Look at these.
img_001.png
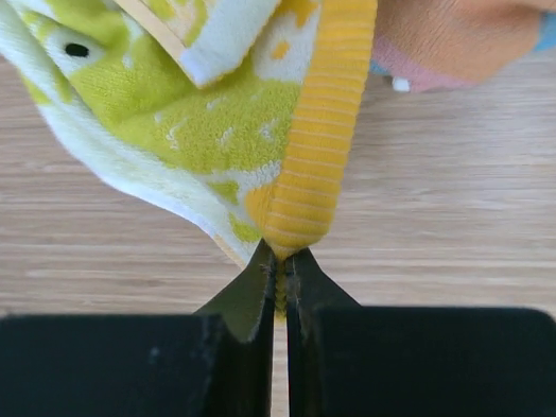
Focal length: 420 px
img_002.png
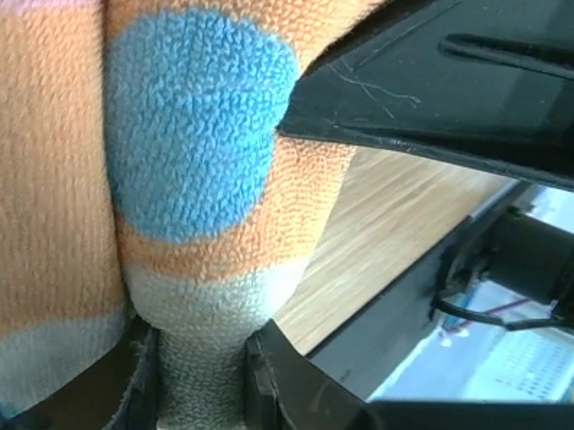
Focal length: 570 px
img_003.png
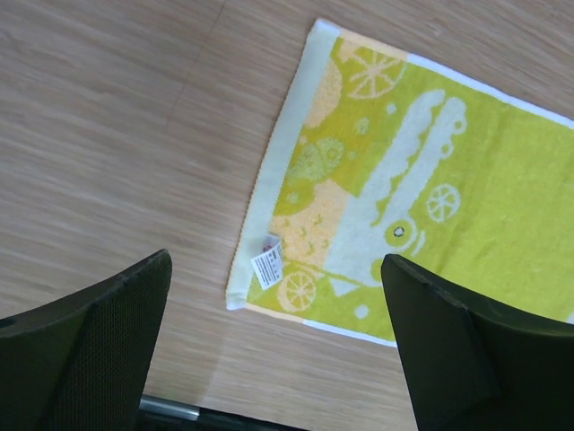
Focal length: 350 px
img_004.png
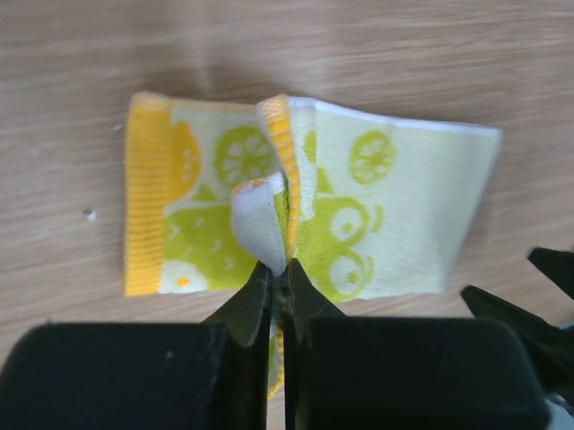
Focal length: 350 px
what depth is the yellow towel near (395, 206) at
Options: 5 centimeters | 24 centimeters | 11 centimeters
24 centimeters

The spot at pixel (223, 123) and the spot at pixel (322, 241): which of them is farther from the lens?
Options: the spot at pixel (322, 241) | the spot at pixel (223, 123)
the spot at pixel (322, 241)

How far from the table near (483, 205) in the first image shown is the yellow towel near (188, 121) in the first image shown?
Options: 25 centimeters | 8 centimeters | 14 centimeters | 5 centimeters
14 centimeters

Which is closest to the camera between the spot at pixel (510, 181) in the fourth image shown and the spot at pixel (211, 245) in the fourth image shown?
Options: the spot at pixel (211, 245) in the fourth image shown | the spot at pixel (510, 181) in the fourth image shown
the spot at pixel (211, 245) in the fourth image shown

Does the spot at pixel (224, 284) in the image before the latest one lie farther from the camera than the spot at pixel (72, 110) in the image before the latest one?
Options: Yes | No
Yes

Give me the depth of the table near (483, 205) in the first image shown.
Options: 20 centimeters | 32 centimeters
20 centimeters

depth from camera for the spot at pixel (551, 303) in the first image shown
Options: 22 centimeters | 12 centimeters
22 centimeters

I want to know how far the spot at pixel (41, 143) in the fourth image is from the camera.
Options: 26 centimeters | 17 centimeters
17 centimeters

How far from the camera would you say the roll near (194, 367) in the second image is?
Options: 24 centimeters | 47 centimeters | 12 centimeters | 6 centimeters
12 centimeters

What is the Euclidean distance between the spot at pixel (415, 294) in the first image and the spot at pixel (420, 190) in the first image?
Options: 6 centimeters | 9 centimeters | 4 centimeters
6 centimeters

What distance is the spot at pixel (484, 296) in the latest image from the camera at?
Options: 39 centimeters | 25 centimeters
25 centimeters

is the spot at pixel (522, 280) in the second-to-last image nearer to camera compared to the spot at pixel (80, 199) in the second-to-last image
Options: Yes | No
No

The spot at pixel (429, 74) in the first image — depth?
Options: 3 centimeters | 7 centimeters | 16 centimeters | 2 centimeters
16 centimeters

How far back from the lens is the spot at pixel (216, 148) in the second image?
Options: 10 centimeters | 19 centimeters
10 centimeters

